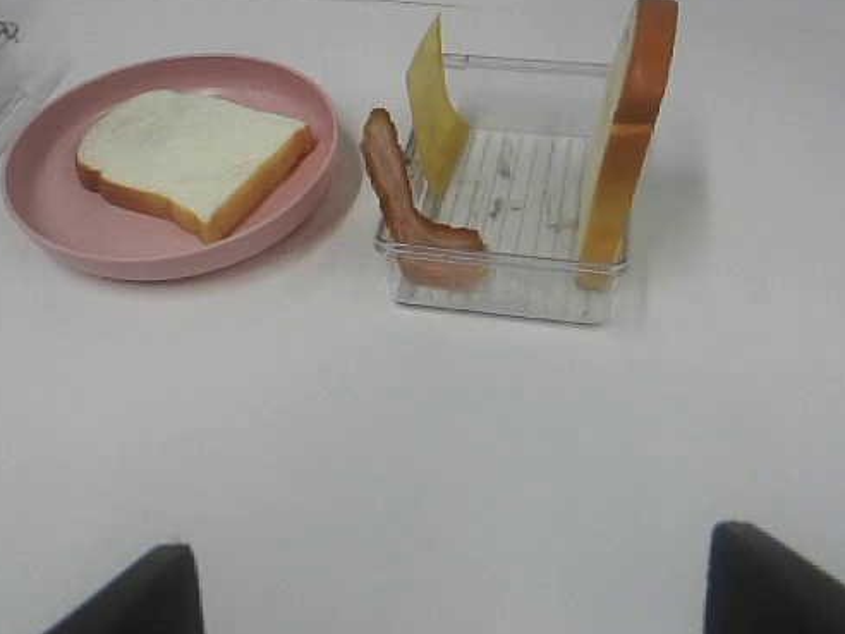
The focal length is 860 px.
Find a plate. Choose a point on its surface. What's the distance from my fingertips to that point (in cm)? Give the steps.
Where the fingertips would meet: pixel (444, 592), depth ≈ 12.0 cm
Plate: pixel (100, 237), depth ≈ 51.8 cm
Ahead = object depth − fingertip depth = 51.8 − 12.0 = 39.8 cm
Right of the fingertips ≈ -20.5 cm
Down from the fingertips ≈ -11.0 cm
Total distance = √(ahead² + right² + down²) = √(39.8² + (-20.5)² + (-11.0)²) = 46.1 cm
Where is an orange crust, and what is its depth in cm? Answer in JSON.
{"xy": [272, 172], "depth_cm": 53.7}
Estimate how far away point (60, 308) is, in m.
0.49
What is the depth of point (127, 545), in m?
0.39
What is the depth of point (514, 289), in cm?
45.9
